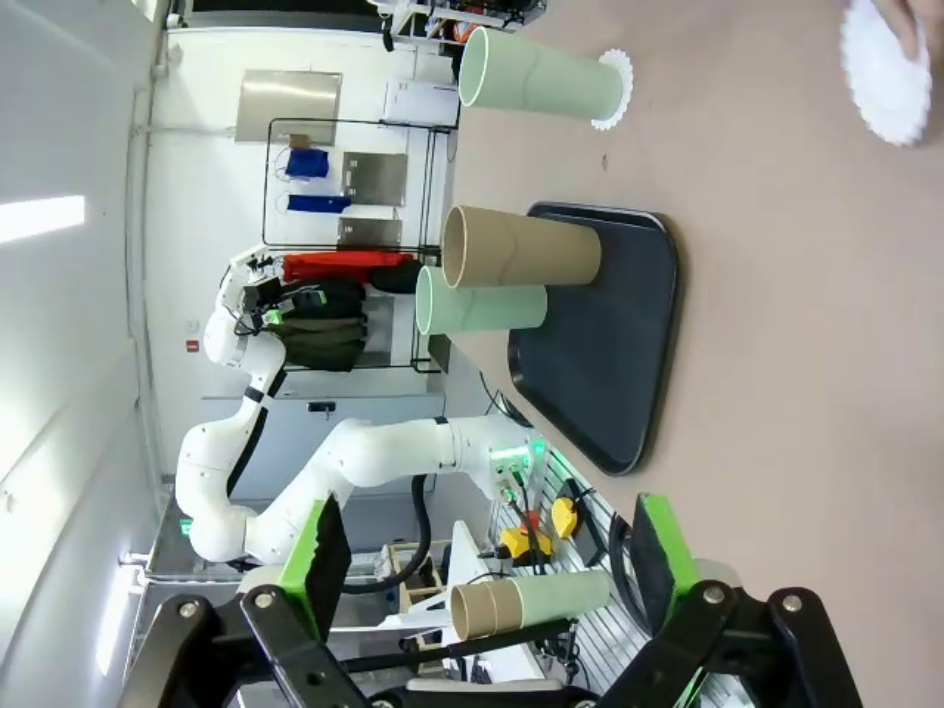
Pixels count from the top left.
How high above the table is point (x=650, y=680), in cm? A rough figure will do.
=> Approx. 27 centimetres
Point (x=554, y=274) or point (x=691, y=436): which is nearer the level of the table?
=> Point (x=691, y=436)
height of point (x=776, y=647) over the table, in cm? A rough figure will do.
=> Approx. 24 centimetres
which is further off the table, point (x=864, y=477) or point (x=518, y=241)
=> Point (x=518, y=241)
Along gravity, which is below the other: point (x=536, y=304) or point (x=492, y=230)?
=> Point (x=536, y=304)
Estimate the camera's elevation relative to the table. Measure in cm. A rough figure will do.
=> Approx. 32 centimetres
